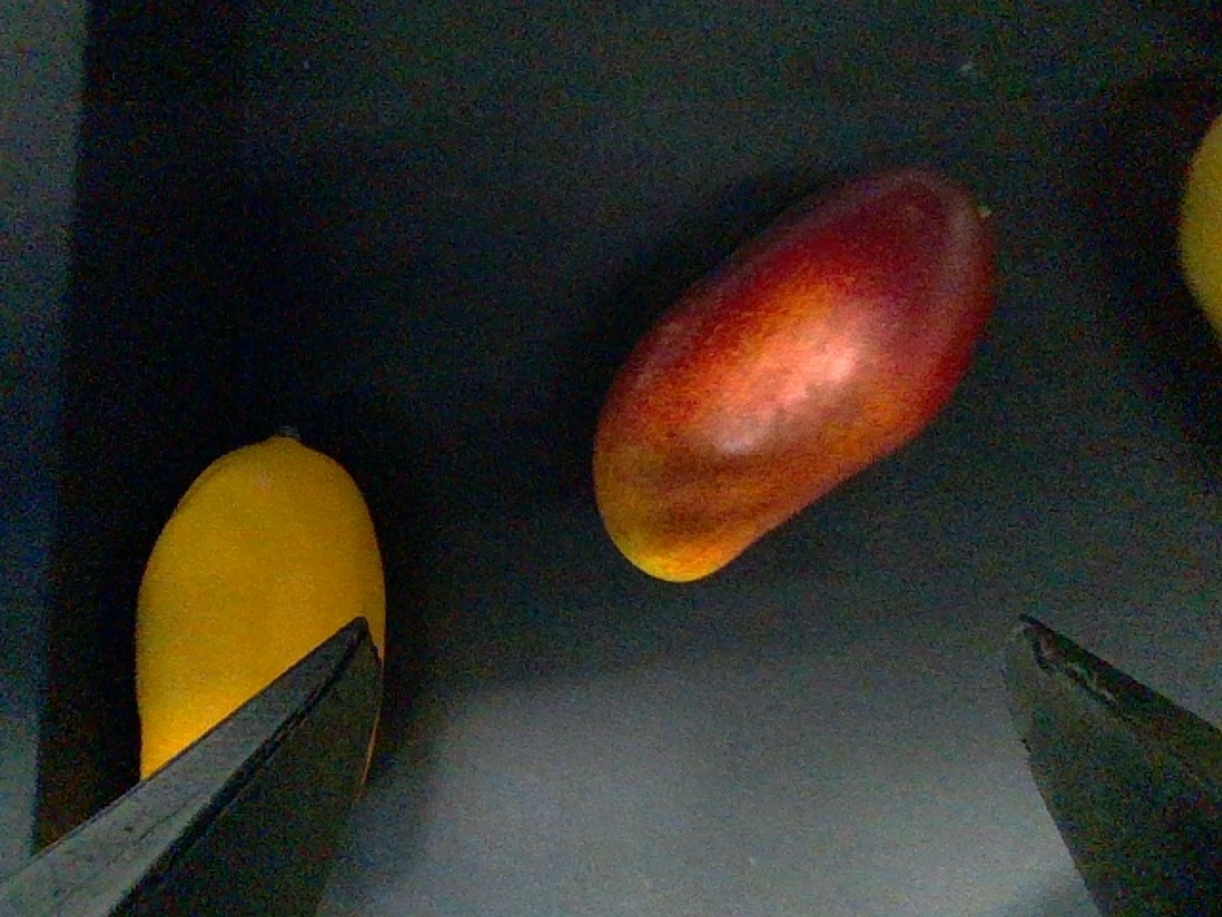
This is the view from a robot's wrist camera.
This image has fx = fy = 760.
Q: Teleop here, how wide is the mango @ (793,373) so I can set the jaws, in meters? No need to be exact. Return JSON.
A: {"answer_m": 0.06}
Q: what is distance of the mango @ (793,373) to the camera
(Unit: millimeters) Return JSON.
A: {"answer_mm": 160}
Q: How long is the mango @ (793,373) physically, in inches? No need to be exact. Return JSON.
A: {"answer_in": 4}
